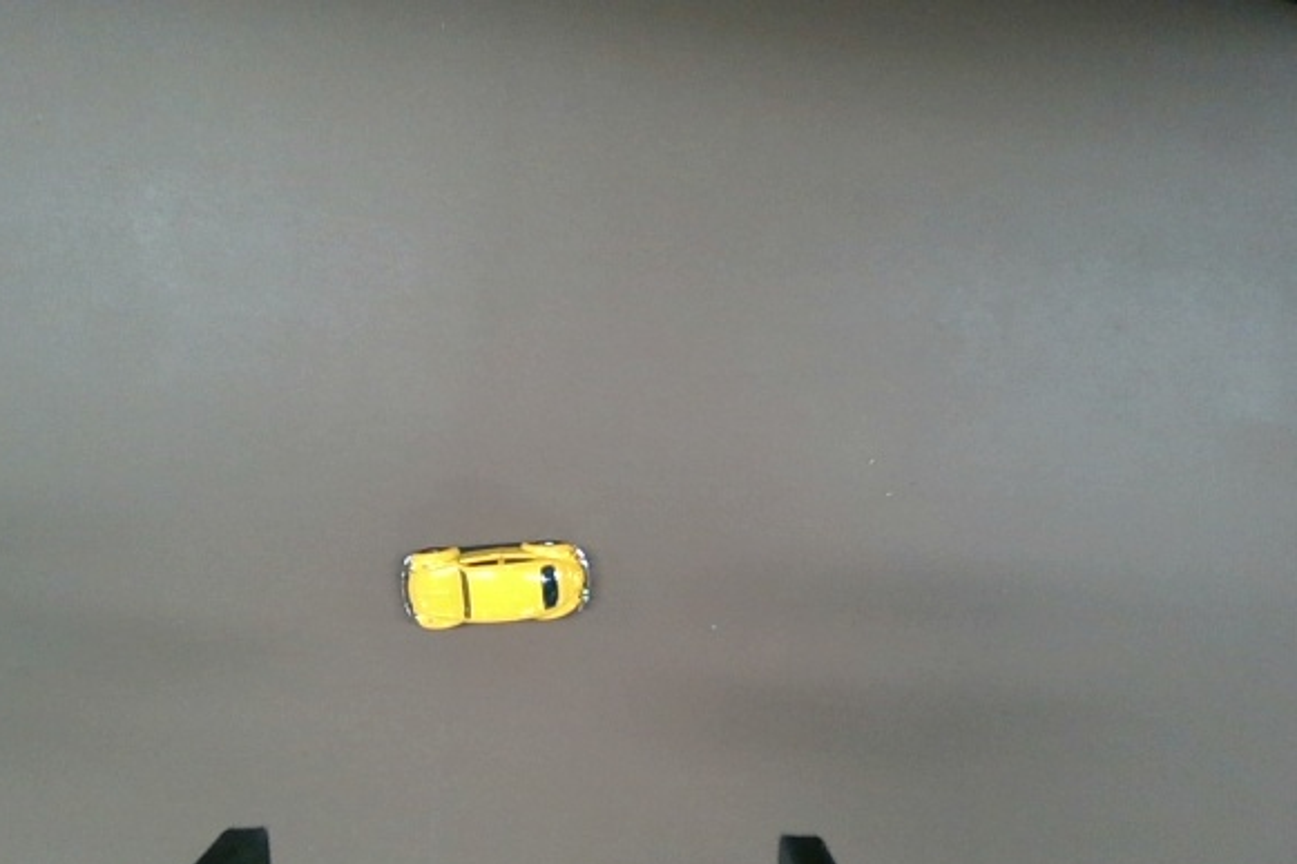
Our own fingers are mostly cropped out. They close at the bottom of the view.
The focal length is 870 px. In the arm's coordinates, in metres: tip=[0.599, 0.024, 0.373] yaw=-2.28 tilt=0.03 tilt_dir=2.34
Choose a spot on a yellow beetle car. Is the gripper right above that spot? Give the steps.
Yellow beetle car: pixel (516, 581)
Spot straight below the gripper: (566, 550)
Error right in the image ≈ -0.027 m
Error up in the image ≈ -0.014 m
Image right, in the arm's axes = (cos(yaw), sin(yaw)) = (cos(-2.28), sin(-2.28)) = (-0.651, -0.759)
Image up, in the arm's axes = (-sin(yaw), cos(yaw)) = (0.759, -0.651)
Move = error right × image right + error up × image up = -0.027 × (-0.651, -0.759) + (-0.014) × (0.759, -0.651) = (0.007, 0.030) m
Target = tip + move = (0.599, 0.024) + (0.007, 0.030) = (0.606, 0.054) m
Length of the move = √(0.007² + 0.030²) = 0.031 m
Lined up (within 0.02 m)? 0.031 ≥ 0.02, so no
